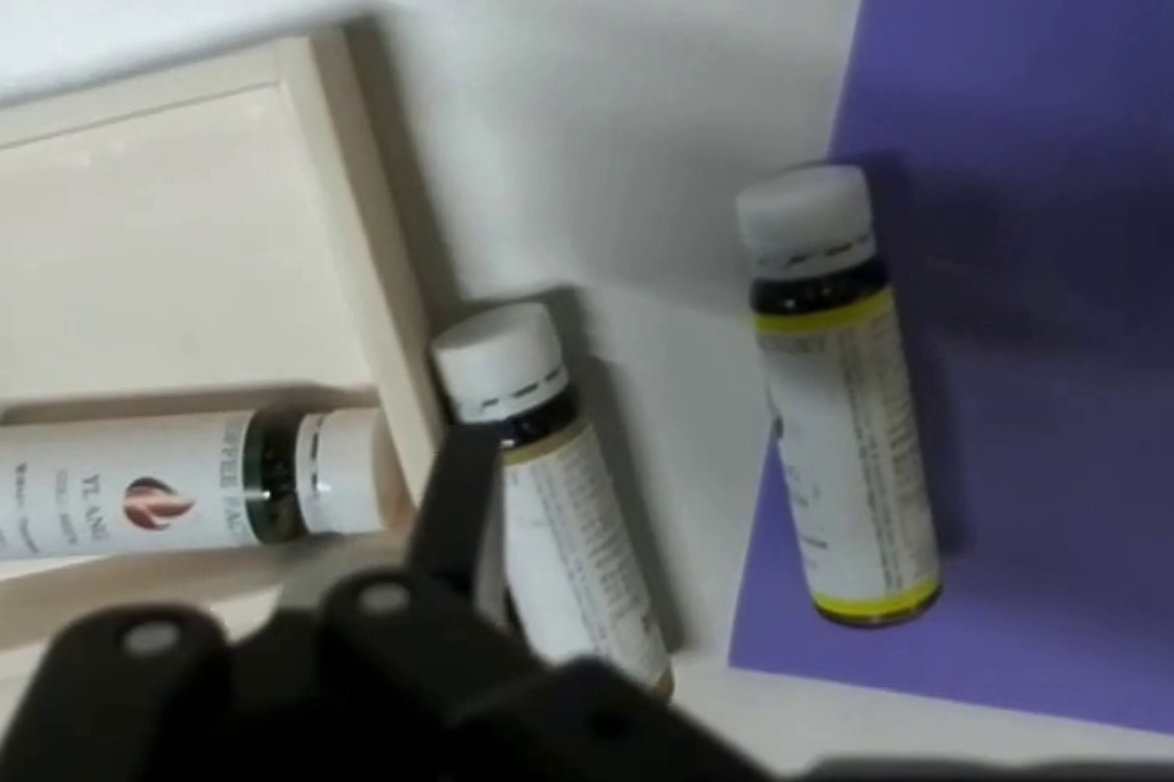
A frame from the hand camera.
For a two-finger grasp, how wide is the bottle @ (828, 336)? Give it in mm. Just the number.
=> 23
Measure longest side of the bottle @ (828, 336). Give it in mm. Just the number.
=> 80
